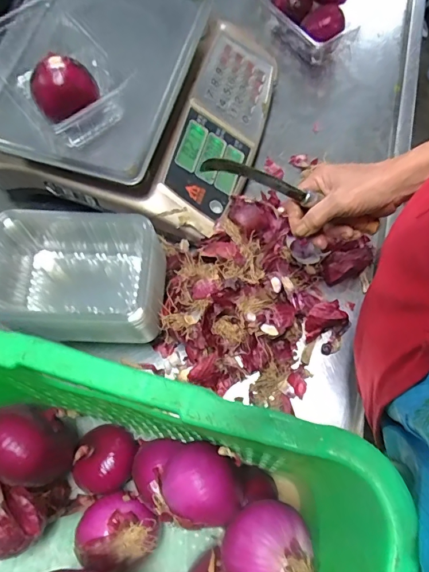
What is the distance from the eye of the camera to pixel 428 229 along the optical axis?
0.857 ft

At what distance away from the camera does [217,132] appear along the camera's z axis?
0.646 m

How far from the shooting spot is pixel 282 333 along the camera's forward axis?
0.533m

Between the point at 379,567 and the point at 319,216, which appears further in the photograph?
the point at 319,216

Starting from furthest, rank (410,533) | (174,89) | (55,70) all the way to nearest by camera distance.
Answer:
(174,89) > (55,70) > (410,533)

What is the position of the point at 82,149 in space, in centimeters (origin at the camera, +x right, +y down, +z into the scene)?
(-15.6, -16.0, 57.8)

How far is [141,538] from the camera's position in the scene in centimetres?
40.5

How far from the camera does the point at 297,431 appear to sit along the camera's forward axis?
0.241 m

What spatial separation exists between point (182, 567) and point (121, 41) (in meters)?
0.669

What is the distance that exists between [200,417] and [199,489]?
133 mm

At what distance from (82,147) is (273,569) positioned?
52.5 centimetres

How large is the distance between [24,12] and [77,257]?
30.3cm

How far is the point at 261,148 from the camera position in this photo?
0.682 metres

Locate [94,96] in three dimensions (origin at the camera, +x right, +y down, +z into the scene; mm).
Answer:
(-140, -222, 583)

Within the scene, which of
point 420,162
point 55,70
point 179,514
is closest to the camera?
point 179,514

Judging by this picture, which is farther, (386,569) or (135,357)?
(135,357)

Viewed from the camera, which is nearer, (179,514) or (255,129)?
(179,514)

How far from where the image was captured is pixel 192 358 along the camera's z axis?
549 mm

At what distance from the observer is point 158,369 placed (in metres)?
0.559

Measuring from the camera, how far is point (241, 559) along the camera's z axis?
0.333 metres

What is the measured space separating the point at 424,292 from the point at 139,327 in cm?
31.9

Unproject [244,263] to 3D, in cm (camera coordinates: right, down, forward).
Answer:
(4.2, -2.4, 55.3)

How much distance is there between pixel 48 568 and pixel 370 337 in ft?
1.460
